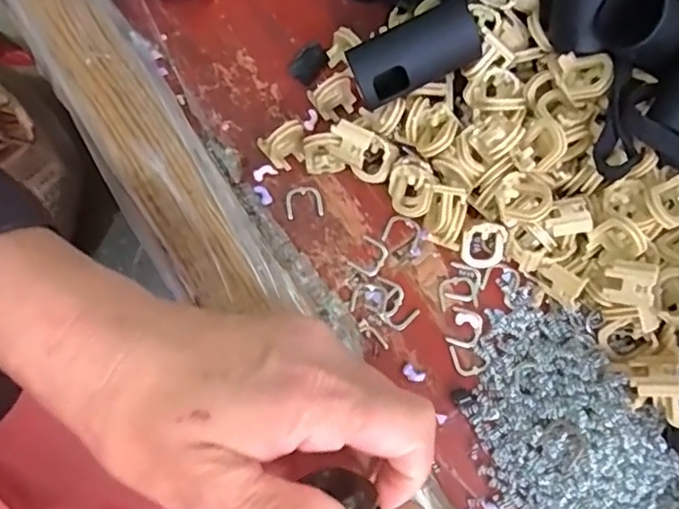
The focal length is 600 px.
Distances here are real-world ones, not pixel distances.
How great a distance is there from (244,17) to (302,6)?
1.31 inches

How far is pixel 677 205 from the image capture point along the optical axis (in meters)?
0.276

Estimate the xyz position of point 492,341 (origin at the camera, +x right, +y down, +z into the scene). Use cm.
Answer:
(7.7, 4.4, 29.8)

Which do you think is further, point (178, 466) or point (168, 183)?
point (168, 183)

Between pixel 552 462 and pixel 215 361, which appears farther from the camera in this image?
pixel 552 462

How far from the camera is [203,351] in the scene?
6.98 inches

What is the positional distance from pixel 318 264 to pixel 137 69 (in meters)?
0.139

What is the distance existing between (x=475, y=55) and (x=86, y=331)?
21.4 centimetres

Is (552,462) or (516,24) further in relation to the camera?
(516,24)

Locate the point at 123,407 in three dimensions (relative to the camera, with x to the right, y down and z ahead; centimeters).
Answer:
(-6.1, 4.3, 16.9)

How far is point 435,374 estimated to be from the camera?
11.76 inches

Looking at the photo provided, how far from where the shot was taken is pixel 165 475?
163mm

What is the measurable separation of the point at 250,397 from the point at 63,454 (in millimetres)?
152

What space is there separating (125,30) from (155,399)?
0.765 ft

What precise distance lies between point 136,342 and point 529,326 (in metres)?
0.197

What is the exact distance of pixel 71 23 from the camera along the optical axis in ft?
1.068

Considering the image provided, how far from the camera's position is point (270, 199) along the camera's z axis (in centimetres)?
31.7

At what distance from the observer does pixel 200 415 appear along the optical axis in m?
0.163

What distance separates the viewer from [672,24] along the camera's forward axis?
0.822 feet

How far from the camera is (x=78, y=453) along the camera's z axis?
0.898 ft

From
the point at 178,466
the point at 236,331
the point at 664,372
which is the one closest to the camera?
the point at 178,466

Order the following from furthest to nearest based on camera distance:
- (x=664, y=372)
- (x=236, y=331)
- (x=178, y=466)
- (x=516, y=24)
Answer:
(x=516, y=24)
(x=664, y=372)
(x=236, y=331)
(x=178, y=466)

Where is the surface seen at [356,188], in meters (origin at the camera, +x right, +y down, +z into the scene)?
(0.010, -0.035, 0.321)
